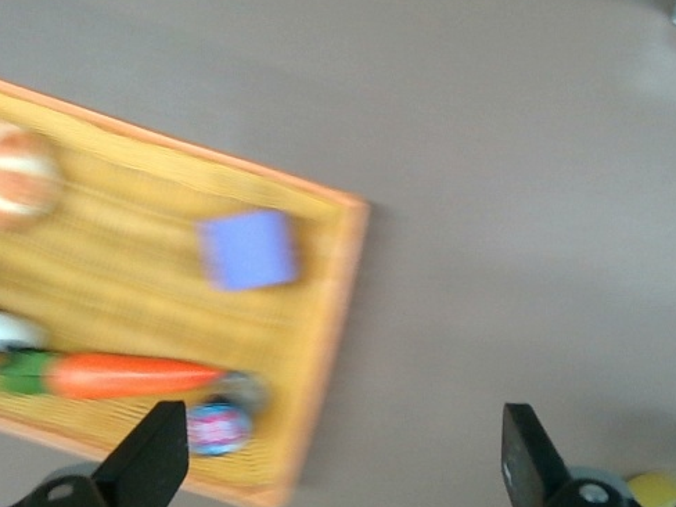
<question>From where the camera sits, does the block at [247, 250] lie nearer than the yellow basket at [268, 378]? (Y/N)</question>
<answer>Y</answer>
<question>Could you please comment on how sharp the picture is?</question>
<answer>Rather blurry, especially the tray area.</answer>
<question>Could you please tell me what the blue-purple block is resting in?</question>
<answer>The blue-purple block is resting in the yellow tray.</answer>
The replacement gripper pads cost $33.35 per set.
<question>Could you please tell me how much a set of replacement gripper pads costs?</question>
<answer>A set of replacement gripper pads costs $33.35.</answer>
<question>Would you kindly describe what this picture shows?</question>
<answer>A yellow tray with a light wooden-coloured rim sits on a grey surface, holding a carrot, a blue-purple block and a few other items, with black gripper fingers at the bottom of the view.</answer>
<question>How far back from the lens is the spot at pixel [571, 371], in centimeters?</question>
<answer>About 52.5 cm</answer>
